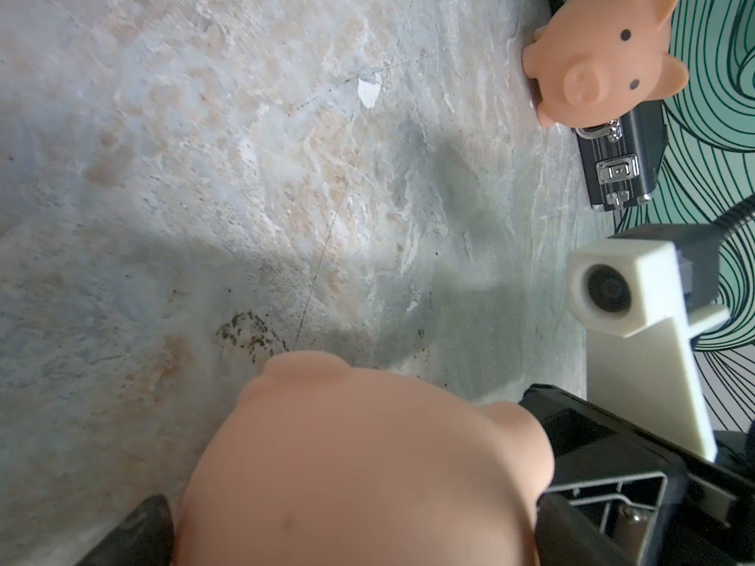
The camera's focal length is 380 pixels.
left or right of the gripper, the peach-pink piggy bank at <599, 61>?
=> Right, judging by the image.
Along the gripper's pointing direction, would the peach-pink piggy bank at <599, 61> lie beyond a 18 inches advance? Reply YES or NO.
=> NO
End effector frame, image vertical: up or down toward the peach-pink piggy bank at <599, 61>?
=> I'd say up.
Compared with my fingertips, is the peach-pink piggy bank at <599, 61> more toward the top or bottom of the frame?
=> The peach-pink piggy bank at <599, 61> is nearer the top of the frame than the fingertips.
